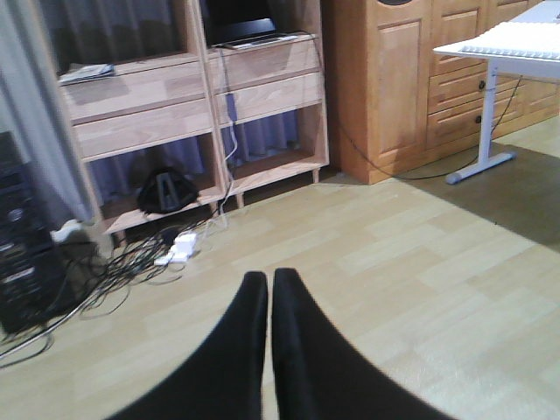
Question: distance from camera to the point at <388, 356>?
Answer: 49.5 in

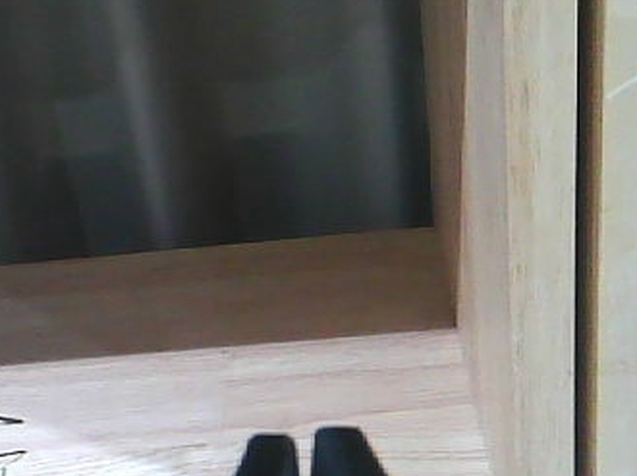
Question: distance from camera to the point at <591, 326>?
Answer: 10.6 in

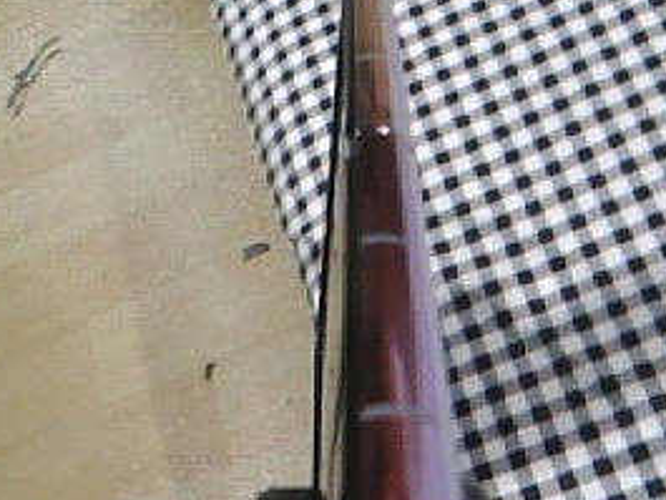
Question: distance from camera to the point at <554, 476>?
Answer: 25.5 in

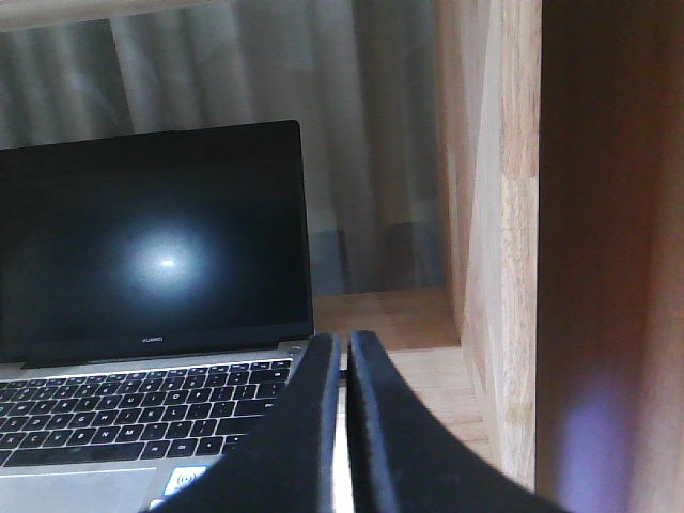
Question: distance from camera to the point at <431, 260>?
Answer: 25.7 in

